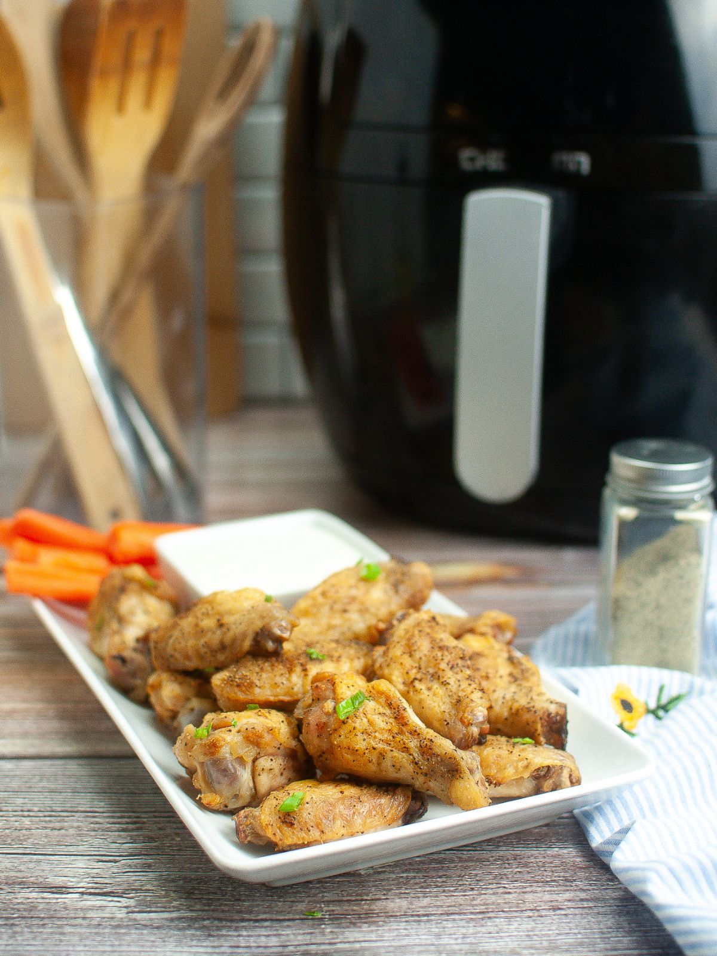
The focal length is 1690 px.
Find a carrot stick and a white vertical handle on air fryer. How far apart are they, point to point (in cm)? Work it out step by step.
Carrot stick: pixel (60, 557), depth ≈ 87.0 cm
White vertical handle on air fryer: pixel (499, 343), depth ≈ 93.1 cm
Offset across the image ≈ 25.9 cm
Depth offset = 93.1 - 87.0 = 6.1 cm
Total distance = sqrt(offset across the image^2 + depth offset^2) = sqrt(25.9^2 + 6.1^2) = 26.6 cm
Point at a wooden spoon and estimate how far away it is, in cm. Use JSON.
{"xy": [204, 143], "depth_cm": 98.7}
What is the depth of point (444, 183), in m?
0.923
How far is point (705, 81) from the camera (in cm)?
87.0
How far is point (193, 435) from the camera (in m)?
1.053
